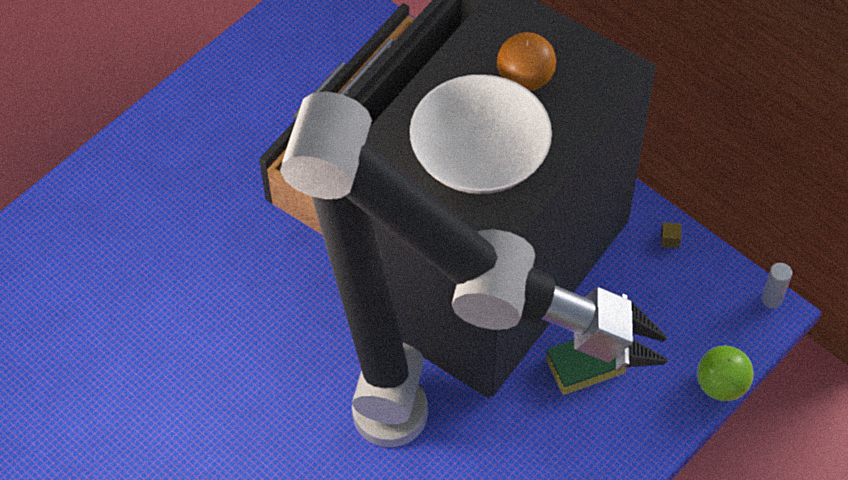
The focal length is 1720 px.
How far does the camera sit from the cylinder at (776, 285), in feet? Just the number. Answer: 8.6
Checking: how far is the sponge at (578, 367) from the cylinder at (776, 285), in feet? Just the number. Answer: 1.1
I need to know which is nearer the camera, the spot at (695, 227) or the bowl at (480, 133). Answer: bowl at (480, 133)
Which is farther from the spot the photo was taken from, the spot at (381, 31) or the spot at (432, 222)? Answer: spot at (381, 31)
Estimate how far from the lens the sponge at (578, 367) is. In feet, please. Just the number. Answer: 8.6
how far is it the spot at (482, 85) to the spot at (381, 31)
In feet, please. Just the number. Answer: 1.1
